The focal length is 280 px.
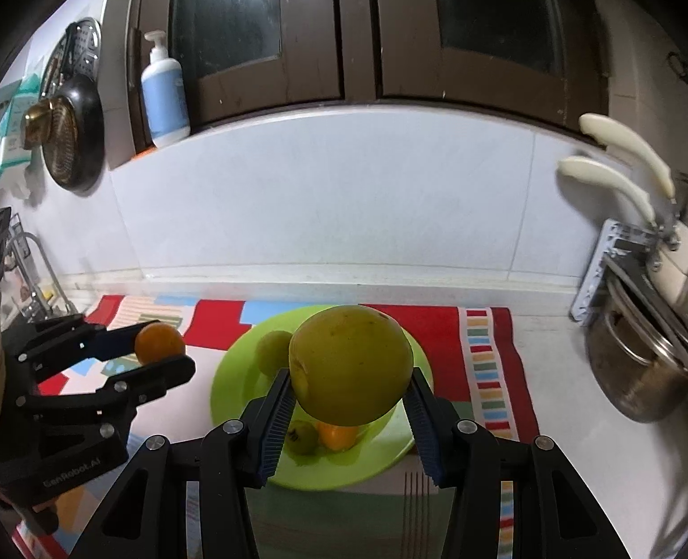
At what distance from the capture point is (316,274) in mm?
357

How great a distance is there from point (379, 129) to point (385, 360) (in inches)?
9.67

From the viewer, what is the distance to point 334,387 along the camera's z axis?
0.09 m

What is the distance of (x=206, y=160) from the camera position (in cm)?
28.9

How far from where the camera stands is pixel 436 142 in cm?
25.1

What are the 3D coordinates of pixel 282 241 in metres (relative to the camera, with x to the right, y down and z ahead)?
(-0.077, -0.049, 0.342)

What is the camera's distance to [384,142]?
260mm

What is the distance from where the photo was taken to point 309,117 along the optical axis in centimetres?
25.4

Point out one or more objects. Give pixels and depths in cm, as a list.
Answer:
- soap bottle (164, 99): 25.1 cm
- big yellow-green apple (351, 365): 8.9 cm
- small green fruit (303, 437): 19.1 cm
- plate (229, 386): 25.2 cm

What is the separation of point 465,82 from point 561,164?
151 millimetres

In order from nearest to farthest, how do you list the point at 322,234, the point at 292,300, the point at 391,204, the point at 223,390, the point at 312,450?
1. the point at 312,450
2. the point at 223,390
3. the point at 391,204
4. the point at 322,234
5. the point at 292,300

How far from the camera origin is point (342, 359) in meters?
0.09

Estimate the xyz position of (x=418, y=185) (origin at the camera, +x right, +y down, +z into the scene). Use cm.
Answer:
(8.0, -10.4, 28.1)

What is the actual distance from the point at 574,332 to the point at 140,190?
0.67 metres

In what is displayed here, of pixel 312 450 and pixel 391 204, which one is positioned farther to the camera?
pixel 391 204

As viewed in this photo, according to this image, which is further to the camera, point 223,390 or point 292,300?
point 292,300

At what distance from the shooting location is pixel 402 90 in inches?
10.84

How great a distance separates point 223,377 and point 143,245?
0.951 feet
